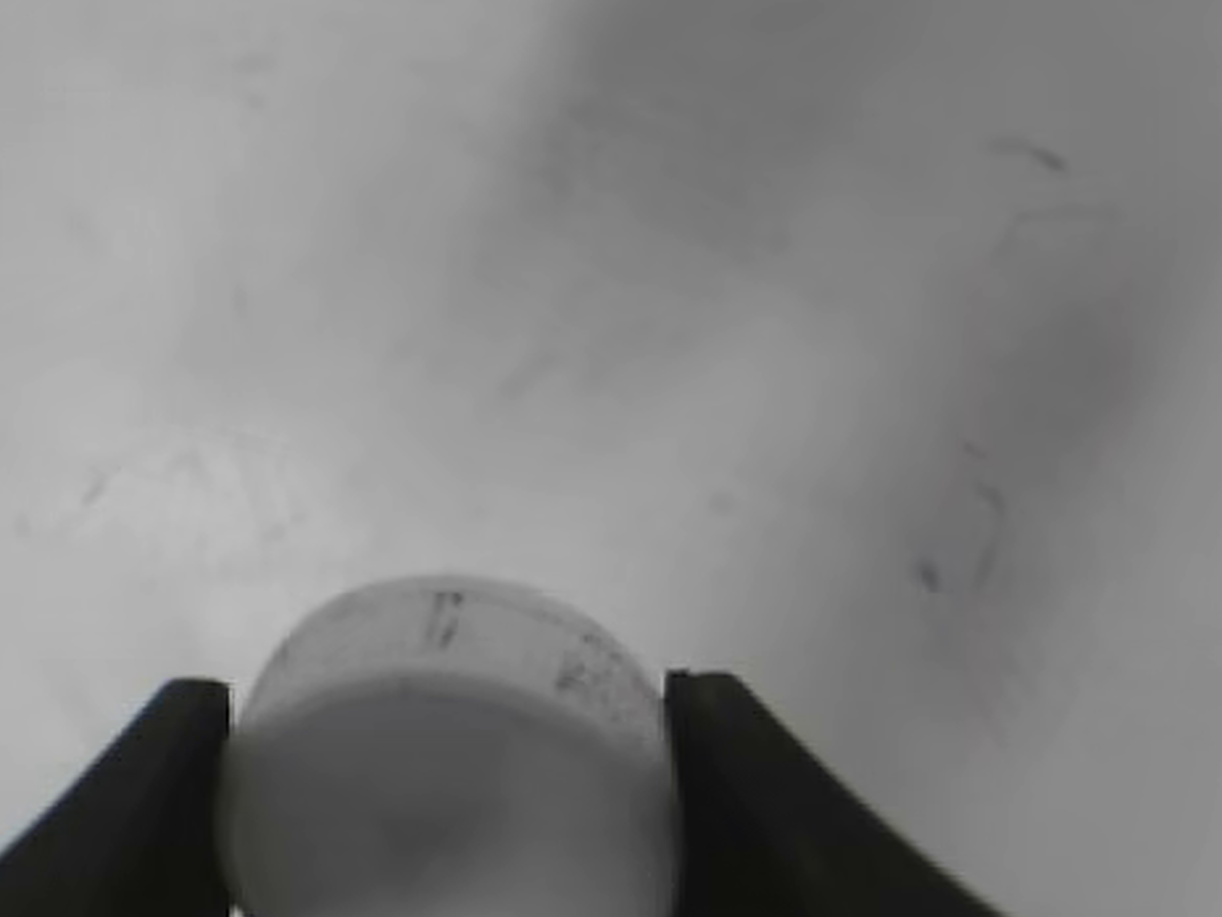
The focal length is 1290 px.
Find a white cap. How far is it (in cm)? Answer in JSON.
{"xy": [451, 799], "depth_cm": 9.9}
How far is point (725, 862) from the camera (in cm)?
9.7
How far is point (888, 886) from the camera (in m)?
0.083
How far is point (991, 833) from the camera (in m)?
0.207
